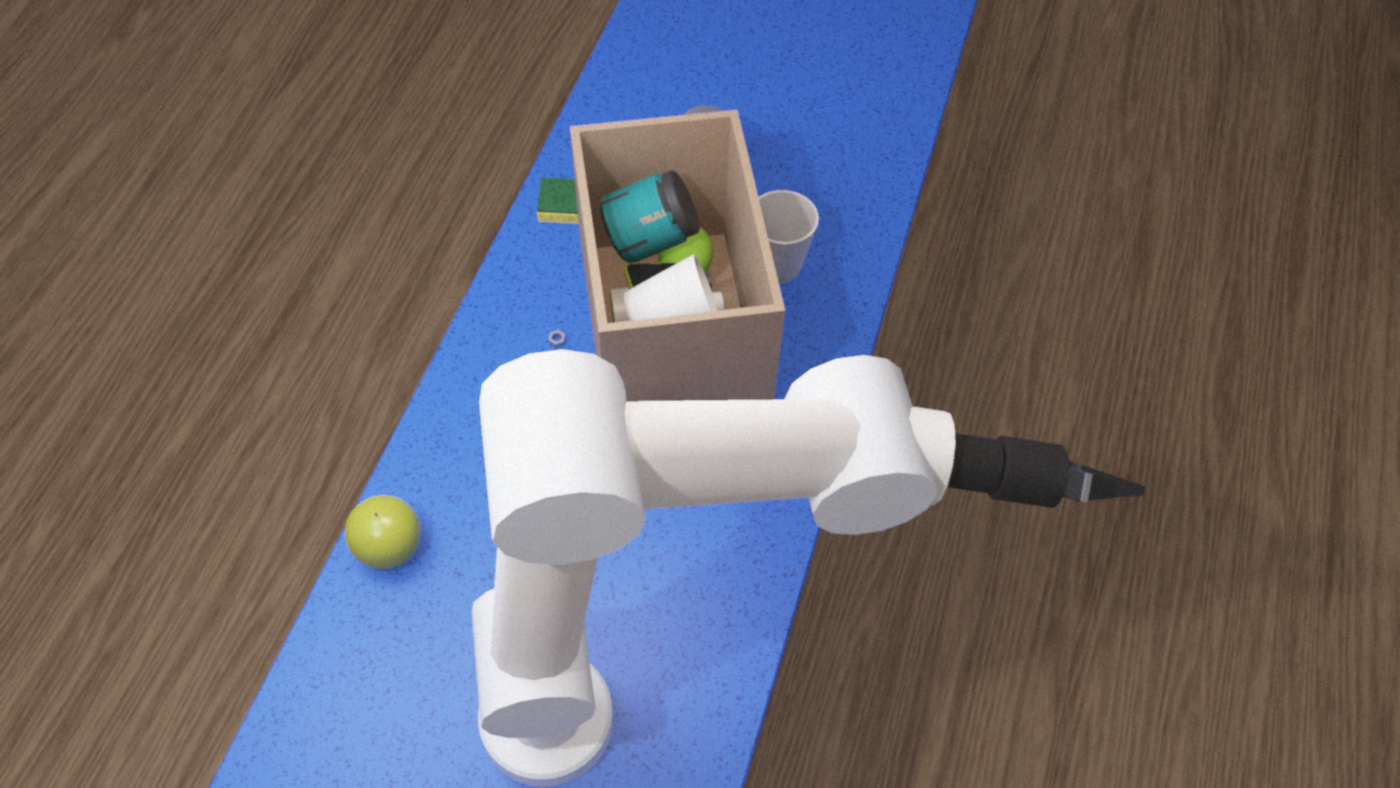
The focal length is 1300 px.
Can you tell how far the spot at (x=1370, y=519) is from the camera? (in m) 2.31
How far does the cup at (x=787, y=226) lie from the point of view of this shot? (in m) 1.69
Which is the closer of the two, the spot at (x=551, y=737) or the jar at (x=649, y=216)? spot at (x=551, y=737)
